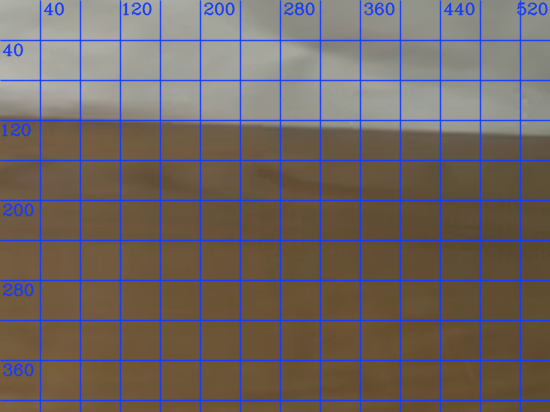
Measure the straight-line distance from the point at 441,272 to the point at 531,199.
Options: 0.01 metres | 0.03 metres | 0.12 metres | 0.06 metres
0.12 metres
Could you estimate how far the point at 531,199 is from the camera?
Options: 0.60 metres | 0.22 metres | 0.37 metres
0.60 metres
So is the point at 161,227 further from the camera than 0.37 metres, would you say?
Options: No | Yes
Yes
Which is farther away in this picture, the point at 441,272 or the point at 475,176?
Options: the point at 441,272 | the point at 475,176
the point at 475,176
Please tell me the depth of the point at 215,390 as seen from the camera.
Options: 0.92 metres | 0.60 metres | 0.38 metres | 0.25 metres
0.38 metres
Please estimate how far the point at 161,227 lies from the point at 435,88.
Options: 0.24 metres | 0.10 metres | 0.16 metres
0.24 metres
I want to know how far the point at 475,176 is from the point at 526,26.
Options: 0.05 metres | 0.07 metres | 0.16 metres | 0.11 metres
0.11 metres
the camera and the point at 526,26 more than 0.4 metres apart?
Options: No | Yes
Yes
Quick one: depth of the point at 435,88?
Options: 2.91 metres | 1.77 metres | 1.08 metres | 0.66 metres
0.66 metres
